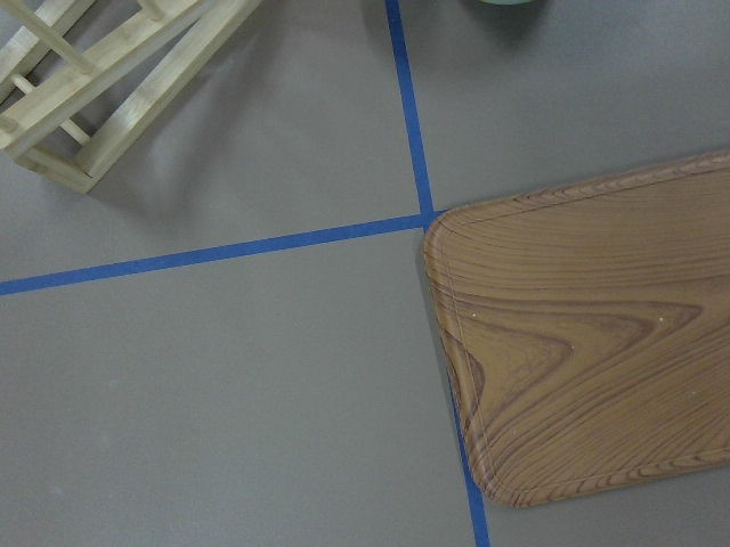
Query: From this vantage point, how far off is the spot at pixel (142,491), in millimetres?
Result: ~386 millimetres
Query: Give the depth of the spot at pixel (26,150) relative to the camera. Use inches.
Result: ~12.6 inches
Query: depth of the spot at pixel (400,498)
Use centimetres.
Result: ~37.9 centimetres
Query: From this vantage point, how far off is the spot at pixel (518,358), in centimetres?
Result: ~37.1 centimetres
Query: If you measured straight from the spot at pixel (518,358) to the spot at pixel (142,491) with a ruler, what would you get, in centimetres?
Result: ~28.8 centimetres
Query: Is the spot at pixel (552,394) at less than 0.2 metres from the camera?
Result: No
